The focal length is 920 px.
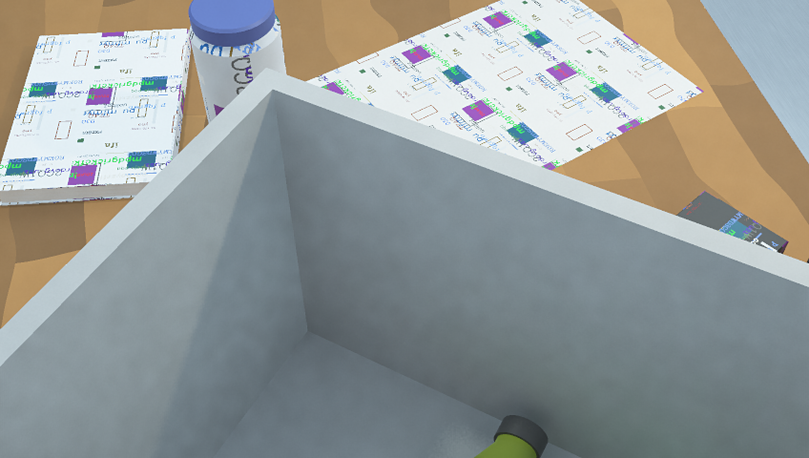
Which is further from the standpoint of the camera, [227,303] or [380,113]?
[227,303]

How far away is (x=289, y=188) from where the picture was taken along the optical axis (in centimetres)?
53.3

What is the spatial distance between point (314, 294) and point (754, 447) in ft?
0.92

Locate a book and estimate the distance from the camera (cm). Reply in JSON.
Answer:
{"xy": [96, 116], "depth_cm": 76.9}

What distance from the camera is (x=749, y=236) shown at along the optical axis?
60.6cm

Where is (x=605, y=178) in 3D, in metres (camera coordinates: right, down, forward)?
(0.162, -0.040, 0.742)

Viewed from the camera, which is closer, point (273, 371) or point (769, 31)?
point (273, 371)

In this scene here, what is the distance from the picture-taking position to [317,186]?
0.52 metres

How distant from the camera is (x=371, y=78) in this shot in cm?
82.6

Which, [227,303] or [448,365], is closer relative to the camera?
[227,303]

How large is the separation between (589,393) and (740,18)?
1598 millimetres

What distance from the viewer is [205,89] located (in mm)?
683

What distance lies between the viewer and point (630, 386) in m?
0.50

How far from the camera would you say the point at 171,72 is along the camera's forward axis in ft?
2.65

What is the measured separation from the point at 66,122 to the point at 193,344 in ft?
1.14

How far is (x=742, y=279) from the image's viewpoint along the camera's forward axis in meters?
0.41

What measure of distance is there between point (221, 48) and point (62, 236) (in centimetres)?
19.7

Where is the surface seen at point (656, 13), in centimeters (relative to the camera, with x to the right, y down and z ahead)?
(24.4, -20.8, 88.9)
